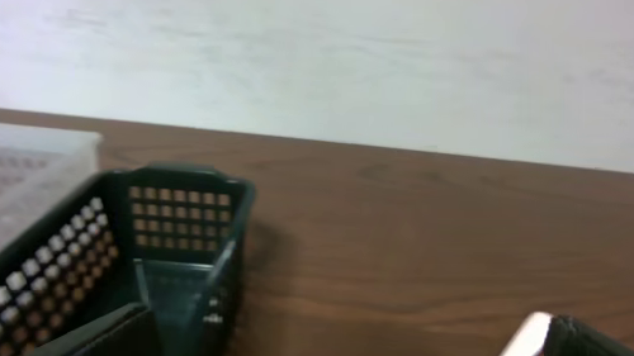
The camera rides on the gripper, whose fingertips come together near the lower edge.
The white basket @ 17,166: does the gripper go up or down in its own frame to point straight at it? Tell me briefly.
You'd move down.

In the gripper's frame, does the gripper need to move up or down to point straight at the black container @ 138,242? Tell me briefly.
You'd move down.

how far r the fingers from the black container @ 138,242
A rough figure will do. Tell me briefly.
I estimate 0.31 metres.

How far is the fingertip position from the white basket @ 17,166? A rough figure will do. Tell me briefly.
It measures 0.42 metres.

